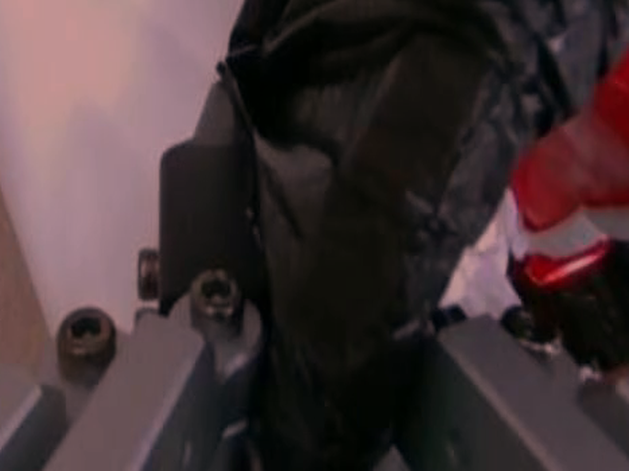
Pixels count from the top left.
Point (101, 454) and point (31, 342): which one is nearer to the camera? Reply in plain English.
That's point (101, 454).

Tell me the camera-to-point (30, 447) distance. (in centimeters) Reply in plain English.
It's 7.6 cm away.

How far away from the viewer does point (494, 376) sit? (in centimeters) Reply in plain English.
Roughly 8.6 cm.

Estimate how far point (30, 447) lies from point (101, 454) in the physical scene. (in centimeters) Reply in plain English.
About 1.2 cm apart.

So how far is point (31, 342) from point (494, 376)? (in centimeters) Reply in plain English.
Somewhere around 51.5 cm.

